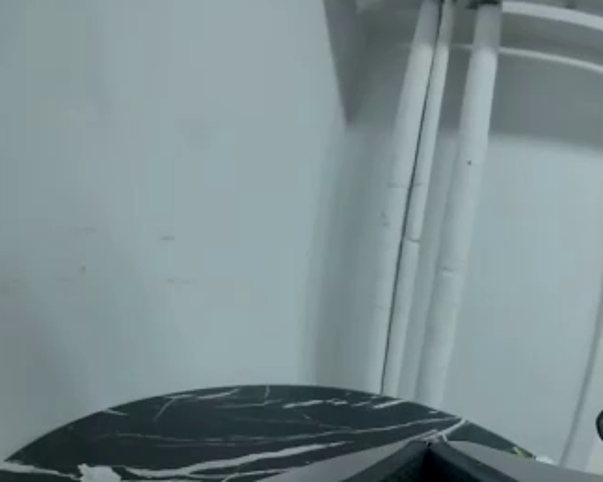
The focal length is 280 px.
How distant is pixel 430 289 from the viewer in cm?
67.5

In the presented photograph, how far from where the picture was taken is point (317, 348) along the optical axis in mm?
979

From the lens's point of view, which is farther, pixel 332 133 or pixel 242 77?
pixel 332 133

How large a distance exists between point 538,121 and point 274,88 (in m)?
0.839

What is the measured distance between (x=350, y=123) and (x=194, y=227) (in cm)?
71.9

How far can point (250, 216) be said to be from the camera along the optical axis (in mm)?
723

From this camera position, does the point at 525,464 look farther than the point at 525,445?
No

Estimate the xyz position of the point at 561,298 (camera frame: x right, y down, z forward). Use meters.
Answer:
(0.802, 0.149, 0.618)

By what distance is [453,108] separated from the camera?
0.734 metres

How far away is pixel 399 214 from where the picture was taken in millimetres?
728

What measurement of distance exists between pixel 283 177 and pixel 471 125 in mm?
527

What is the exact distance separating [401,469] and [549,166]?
1.044 m

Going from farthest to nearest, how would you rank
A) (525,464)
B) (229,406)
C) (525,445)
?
1. (525,445)
2. (229,406)
3. (525,464)

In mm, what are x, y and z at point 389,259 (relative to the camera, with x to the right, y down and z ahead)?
(227, 45, 721)

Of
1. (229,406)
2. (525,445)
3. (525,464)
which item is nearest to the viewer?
(525,464)

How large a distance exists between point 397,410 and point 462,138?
0.700 metres

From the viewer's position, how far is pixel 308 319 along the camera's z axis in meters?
0.955

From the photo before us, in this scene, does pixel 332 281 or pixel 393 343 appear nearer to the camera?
pixel 393 343

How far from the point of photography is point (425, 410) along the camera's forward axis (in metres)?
0.441

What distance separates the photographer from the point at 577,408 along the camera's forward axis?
510 mm

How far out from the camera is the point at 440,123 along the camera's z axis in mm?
746

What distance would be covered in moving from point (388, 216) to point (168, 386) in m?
0.638

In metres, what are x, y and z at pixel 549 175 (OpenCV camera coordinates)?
(0.771, -0.267, 0.691)
